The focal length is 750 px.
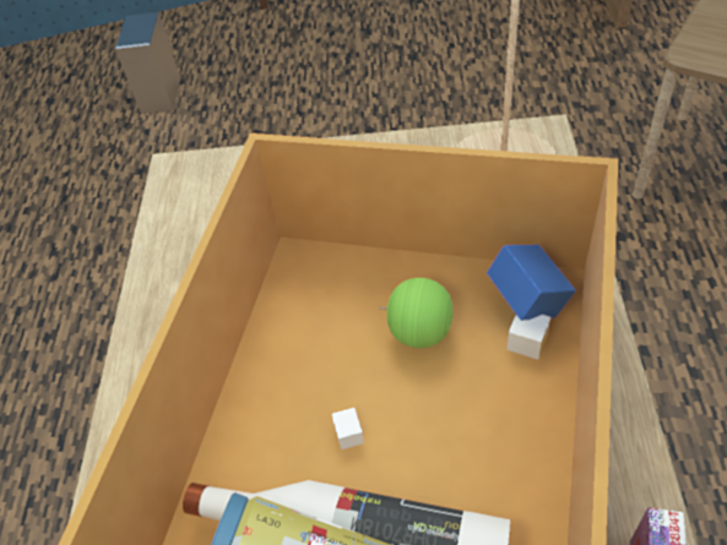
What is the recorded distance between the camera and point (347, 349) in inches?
33.75

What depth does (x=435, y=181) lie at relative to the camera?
842 millimetres

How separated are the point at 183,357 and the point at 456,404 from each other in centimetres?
29.3

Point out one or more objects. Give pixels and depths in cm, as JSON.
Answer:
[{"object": "cube", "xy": [529, 336], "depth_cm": 80.7}, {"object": "bottle", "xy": [418, 529], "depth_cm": 64.2}, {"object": "block", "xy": [530, 282], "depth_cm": 80.0}]

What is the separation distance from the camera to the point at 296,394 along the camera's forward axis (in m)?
0.825

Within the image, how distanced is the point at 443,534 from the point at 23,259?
198.8 centimetres

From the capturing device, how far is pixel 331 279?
925 millimetres

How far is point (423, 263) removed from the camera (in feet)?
3.047

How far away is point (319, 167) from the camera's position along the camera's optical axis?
864mm

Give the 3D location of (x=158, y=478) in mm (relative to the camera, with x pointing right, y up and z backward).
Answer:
(-196, -198, -702)

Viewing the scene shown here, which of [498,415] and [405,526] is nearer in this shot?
[405,526]

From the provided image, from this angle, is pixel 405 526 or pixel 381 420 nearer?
pixel 405 526

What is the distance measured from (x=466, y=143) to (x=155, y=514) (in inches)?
25.00

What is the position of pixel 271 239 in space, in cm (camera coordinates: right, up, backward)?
(-11.7, 4.2, -94.5)

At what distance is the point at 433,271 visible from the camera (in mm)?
920

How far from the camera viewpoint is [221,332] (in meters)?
0.815

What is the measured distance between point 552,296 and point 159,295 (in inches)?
18.83
